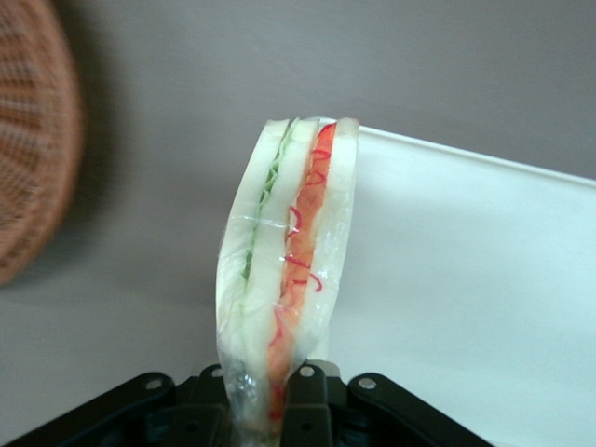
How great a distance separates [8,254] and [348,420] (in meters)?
0.25

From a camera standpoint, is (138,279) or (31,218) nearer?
(31,218)

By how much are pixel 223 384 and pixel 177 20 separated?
0.25m

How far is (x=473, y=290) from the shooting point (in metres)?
0.30

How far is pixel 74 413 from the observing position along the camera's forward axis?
0.10 meters

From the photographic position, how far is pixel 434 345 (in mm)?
312

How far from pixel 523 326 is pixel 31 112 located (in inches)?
16.46

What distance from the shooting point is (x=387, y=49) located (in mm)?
251

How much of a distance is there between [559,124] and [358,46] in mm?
155

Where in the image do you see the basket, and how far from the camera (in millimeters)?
[33,140], 262 millimeters

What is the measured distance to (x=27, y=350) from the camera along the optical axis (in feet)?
1.09

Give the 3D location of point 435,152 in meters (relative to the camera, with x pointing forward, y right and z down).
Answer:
(0.267, 0.100, -0.056)

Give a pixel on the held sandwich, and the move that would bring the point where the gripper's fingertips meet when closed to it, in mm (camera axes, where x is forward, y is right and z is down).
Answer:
[290, 270], offset (-33, 8, -37)

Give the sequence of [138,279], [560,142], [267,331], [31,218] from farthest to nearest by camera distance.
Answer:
[138,279] → [560,142] → [31,218] → [267,331]

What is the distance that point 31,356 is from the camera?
1.093ft

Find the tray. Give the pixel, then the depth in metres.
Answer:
(466, 280), 0.294 metres

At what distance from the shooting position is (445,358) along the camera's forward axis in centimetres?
31.5

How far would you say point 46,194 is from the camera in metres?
0.23

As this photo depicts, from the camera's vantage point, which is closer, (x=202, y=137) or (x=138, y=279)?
(x=202, y=137)

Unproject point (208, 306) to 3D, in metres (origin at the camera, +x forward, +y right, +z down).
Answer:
(0.311, -0.080, 0.068)
